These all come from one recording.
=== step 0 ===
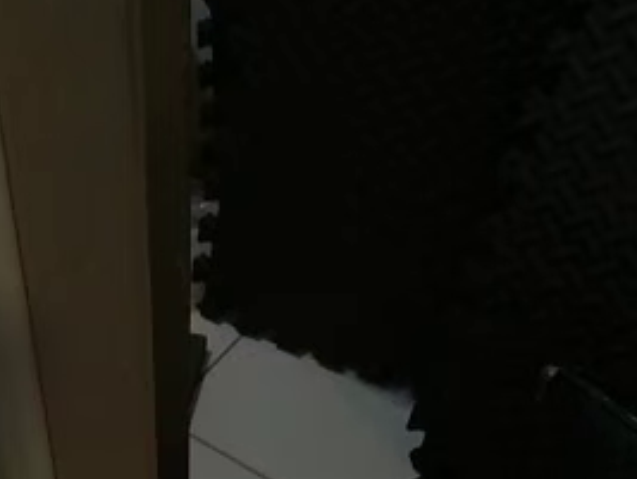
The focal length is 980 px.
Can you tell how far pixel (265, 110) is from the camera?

roughly 95.2 centimeters

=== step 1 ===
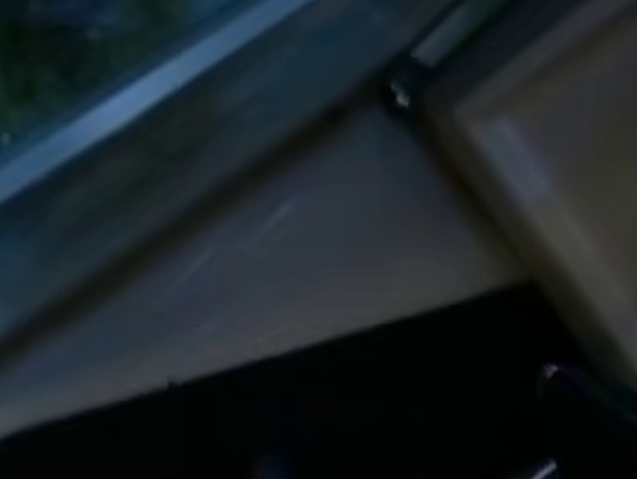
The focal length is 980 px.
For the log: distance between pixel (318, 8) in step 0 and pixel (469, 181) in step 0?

roughly 20.9 centimeters

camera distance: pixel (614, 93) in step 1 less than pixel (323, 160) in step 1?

yes

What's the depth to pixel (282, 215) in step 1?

roughly 82.8 centimeters

